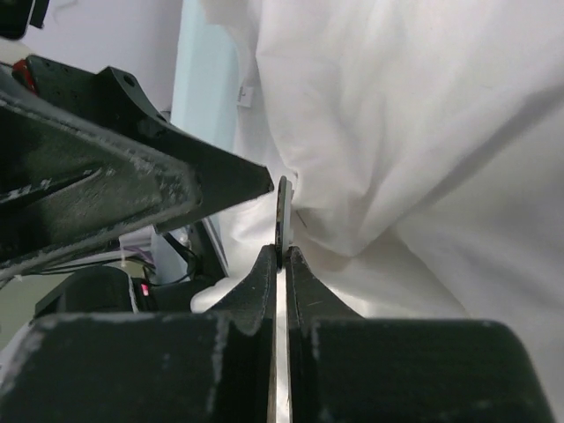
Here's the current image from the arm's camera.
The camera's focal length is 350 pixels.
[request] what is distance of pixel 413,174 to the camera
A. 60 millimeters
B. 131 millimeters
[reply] B.
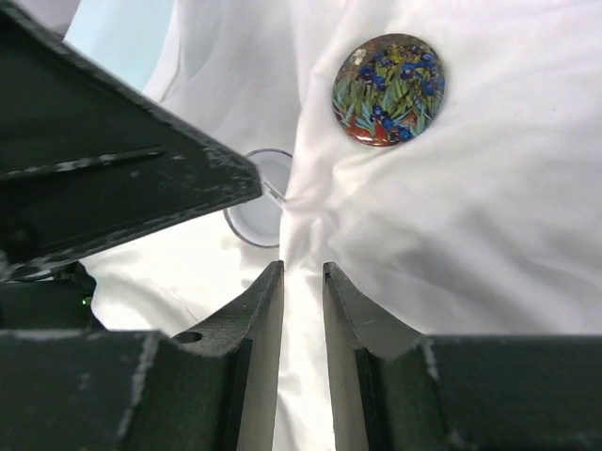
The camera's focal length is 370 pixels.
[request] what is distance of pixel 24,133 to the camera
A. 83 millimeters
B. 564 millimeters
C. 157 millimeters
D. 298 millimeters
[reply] A.
